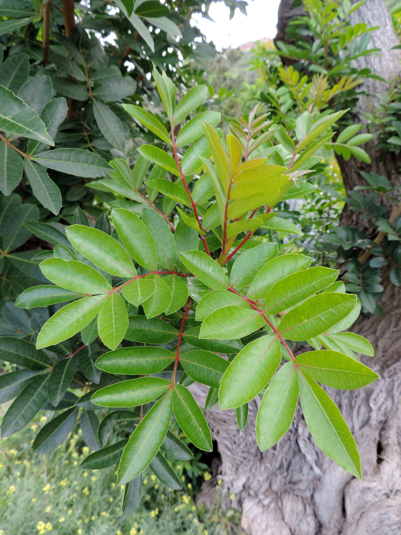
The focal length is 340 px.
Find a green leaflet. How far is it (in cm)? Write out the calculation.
Location: (328, 426)
Edge pixels: (298, 373), (358, 478)
Span in the image = √((358 - 298)² + (478 - 373)²) = 121 px
True span ≈ 6.2 cm
Distance from the camera = focal length × true span / span in the image = 340 × 6.2 / 121 = 17.4 cm
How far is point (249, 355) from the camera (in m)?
0.19
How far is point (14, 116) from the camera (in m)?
0.22
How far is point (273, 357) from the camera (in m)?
0.19
